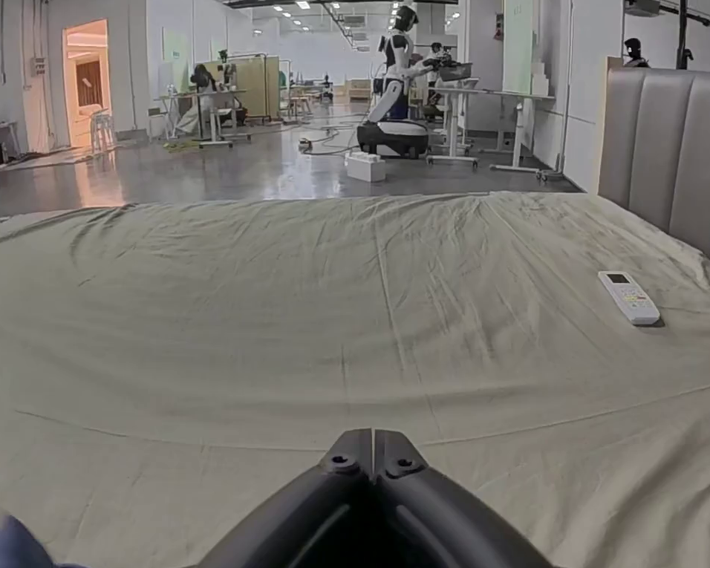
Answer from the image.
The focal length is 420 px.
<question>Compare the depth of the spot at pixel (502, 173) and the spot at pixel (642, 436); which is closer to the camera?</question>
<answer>The spot at pixel (642, 436) is in front.</answer>
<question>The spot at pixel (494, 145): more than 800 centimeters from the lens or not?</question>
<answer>No</answer>
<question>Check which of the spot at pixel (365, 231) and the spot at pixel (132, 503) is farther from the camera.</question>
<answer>the spot at pixel (365, 231)</answer>
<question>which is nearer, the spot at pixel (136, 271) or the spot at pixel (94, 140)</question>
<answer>Closer: the spot at pixel (136, 271)</answer>
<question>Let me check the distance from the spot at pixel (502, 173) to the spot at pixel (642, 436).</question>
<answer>Straight line: 356.4 centimeters.</answer>
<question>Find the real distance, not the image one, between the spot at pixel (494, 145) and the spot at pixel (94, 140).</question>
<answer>That's roughly 563.8 centimeters.</answer>
